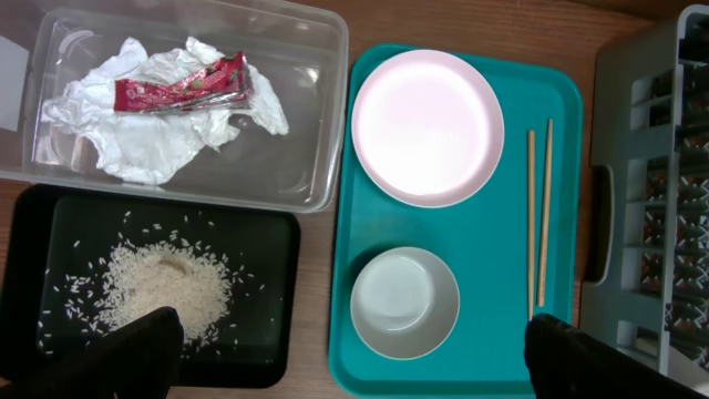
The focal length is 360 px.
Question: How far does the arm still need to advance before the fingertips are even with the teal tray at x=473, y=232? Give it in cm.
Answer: 31.6

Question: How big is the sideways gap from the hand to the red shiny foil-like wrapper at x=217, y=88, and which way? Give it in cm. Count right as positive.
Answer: -14.0

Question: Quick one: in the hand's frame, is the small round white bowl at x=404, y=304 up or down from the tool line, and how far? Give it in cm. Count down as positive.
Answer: 22.8

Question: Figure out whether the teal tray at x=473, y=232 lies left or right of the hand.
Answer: right

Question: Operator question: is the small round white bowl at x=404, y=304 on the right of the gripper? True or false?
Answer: True.

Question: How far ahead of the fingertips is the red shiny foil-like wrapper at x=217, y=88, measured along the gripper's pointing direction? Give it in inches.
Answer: 12.0

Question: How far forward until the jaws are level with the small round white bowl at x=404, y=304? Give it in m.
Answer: 0.262

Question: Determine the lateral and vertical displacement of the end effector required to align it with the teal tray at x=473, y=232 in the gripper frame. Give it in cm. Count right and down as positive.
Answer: [14.6, 16.1]

